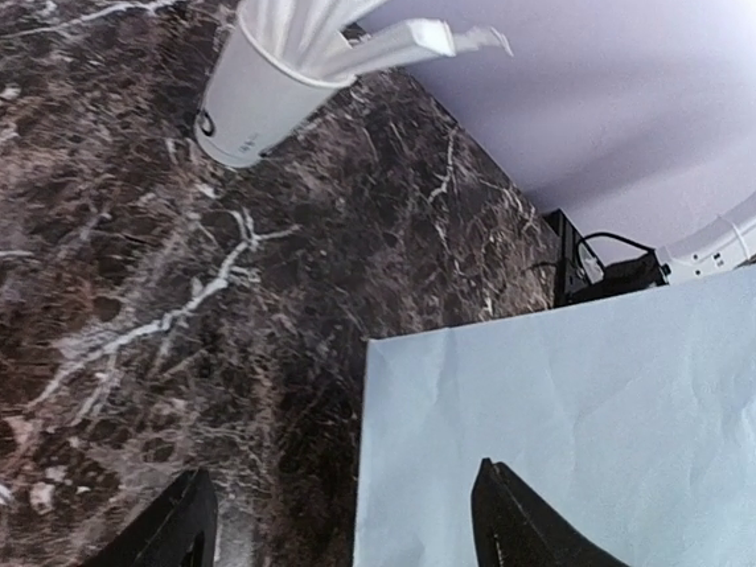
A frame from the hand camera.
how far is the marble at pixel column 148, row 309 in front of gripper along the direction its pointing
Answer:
15.1 centimeters
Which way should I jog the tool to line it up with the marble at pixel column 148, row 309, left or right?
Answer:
left
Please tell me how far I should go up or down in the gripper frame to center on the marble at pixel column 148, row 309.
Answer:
4.6 centimeters down
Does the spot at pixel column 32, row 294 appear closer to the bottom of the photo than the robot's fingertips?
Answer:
no
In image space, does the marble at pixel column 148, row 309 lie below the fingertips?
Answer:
no
